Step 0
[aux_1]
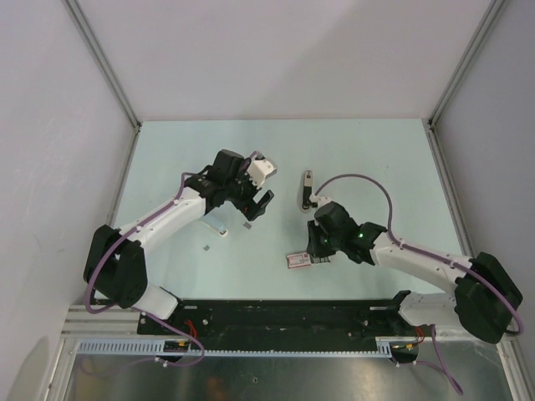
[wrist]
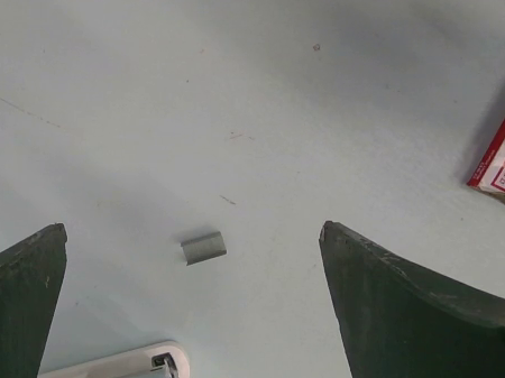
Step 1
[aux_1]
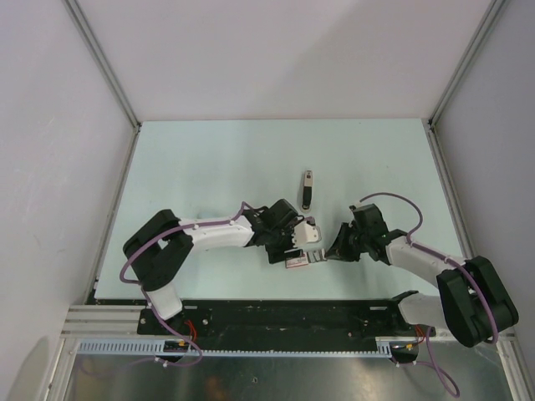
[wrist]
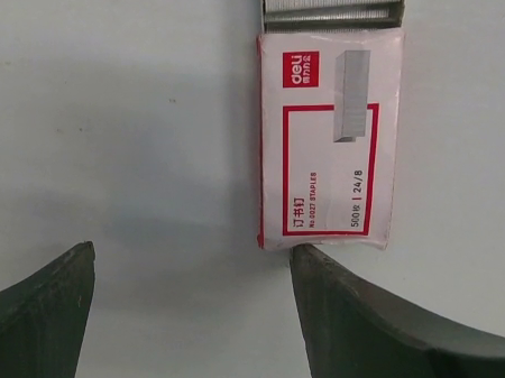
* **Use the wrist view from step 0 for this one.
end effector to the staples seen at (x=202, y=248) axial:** 5.2 cm.
